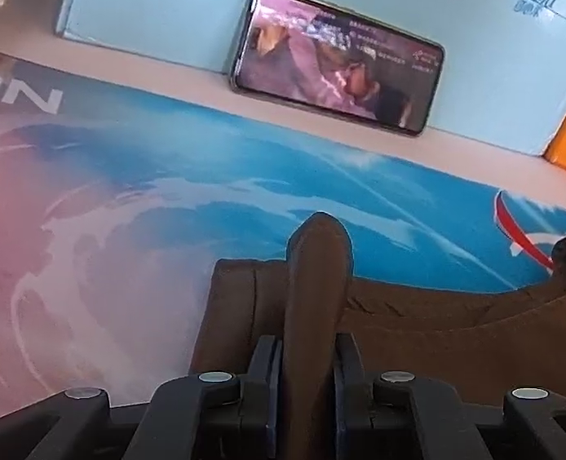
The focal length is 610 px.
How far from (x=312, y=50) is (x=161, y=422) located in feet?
1.18

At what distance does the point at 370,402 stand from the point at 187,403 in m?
0.03

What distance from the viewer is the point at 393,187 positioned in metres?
0.36

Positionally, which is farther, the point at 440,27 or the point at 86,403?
the point at 440,27

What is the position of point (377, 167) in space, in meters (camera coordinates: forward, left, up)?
(0.382, -0.060, 0.039)

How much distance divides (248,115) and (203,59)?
0.219 ft

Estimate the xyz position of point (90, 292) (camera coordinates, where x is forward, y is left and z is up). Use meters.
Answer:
(0.192, 0.063, -0.021)

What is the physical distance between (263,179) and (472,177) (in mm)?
206

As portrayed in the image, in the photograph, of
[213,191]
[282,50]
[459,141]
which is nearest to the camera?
[213,191]

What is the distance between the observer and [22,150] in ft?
0.80

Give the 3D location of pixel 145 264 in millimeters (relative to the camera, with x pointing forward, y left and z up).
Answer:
(215, 49, -13)

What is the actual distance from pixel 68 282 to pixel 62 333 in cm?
2.4

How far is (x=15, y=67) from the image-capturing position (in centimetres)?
30.6

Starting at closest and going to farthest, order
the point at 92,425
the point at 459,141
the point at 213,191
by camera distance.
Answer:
the point at 92,425
the point at 213,191
the point at 459,141

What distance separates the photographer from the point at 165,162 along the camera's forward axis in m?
0.28

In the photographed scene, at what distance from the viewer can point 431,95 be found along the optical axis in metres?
0.46

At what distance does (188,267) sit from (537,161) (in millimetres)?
466

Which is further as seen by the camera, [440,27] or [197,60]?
[440,27]

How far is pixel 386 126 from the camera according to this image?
45.3 cm

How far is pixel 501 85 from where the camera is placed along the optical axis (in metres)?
0.51

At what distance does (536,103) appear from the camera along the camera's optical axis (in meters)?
0.54

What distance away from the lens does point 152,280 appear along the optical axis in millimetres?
210

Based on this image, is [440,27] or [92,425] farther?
[440,27]
